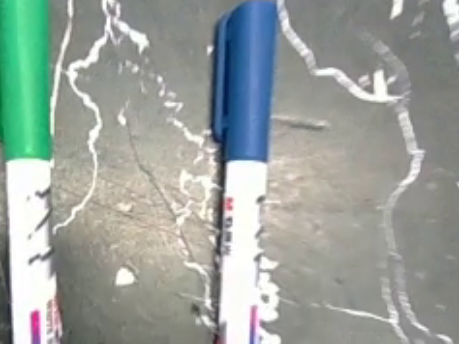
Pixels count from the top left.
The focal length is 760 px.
I need the length of the blue cap located at (248,29).
[A] 5.0 inches
[B] 1.5 inches
[C] 9.2 inches
[D] 2.8 inches
Answer: B
what depth is the blue cap located at (248,29) at
[A] 3.8 inches
[B] 2.0 inches
[C] 7.3 inches
[D] 14.2 inches
Answer: C
